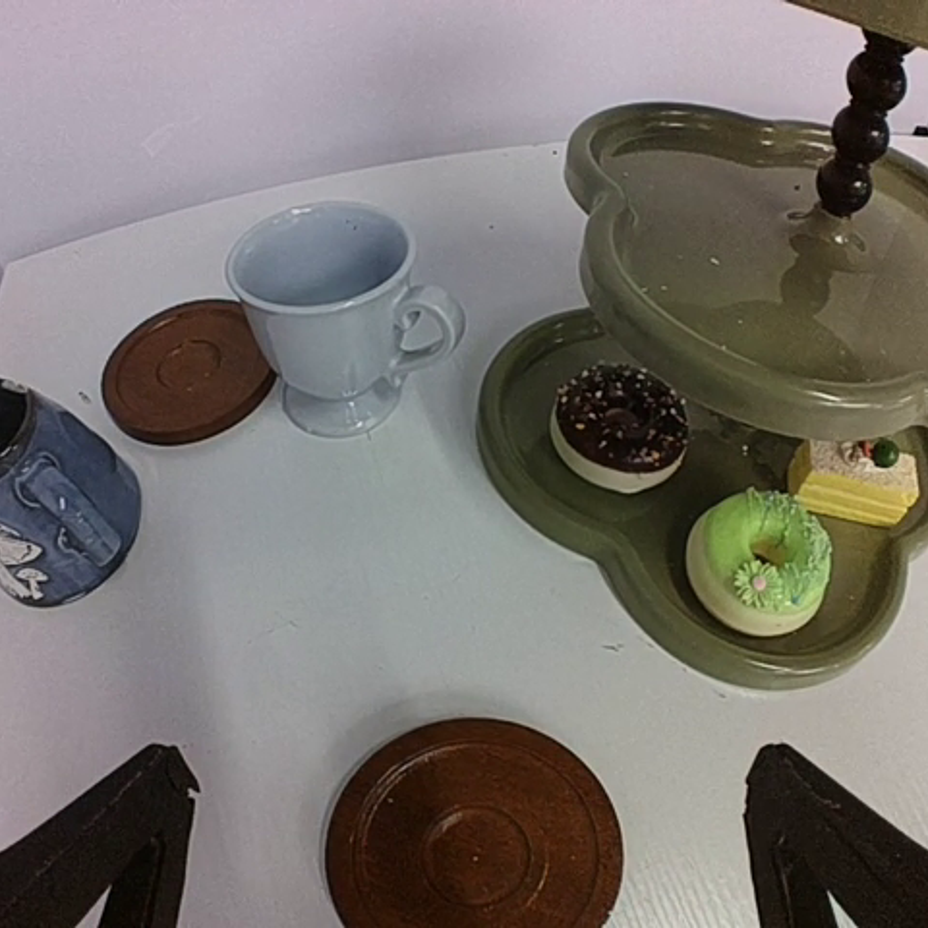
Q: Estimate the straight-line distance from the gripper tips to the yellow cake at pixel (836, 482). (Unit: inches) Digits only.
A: 10.8
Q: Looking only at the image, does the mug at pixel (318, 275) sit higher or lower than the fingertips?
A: higher
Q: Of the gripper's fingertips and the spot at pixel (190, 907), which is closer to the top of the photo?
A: the gripper's fingertips
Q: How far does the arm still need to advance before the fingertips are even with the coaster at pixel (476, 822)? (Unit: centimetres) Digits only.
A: 7.8
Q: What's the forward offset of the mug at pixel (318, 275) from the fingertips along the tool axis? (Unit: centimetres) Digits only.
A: 26.8
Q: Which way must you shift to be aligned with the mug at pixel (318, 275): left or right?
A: left
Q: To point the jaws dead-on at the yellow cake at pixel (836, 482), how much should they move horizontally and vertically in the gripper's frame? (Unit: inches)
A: right 7.2 / down 2.0
